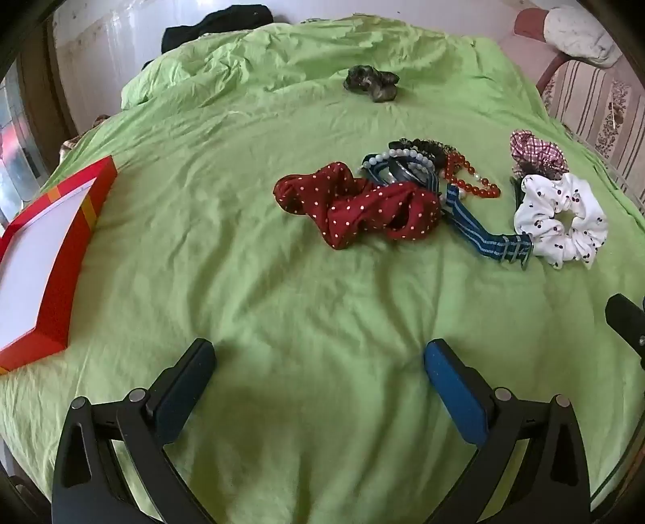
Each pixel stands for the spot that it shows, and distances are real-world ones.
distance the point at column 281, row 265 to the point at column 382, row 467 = 11.4 centimetres.
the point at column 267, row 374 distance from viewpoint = 9.6 centimetres.
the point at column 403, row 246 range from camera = 14.9 centimetres.
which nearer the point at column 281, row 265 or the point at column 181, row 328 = The point at column 181, row 328.
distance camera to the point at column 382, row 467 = 7.2 centimetres.
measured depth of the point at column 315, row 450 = 7.8 centimetres.
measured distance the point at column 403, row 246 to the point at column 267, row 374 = 10.8 centimetres.
